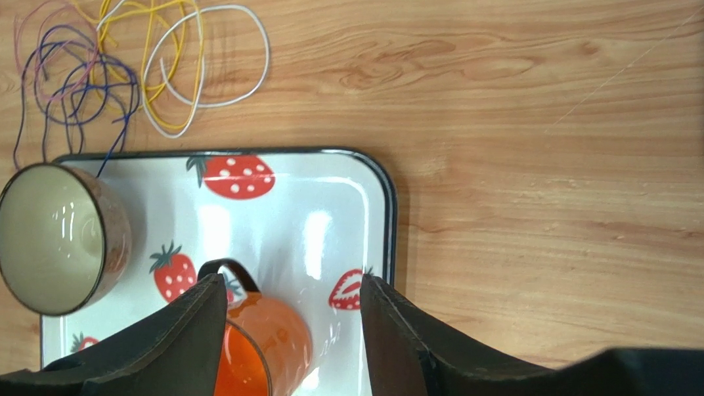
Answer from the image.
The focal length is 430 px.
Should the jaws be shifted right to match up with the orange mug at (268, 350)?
no
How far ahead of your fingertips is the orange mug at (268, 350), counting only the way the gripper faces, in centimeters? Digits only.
3.3
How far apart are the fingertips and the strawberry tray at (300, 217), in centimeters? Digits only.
19.0
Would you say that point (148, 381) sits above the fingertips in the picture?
no
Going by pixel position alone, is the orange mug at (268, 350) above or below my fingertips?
below
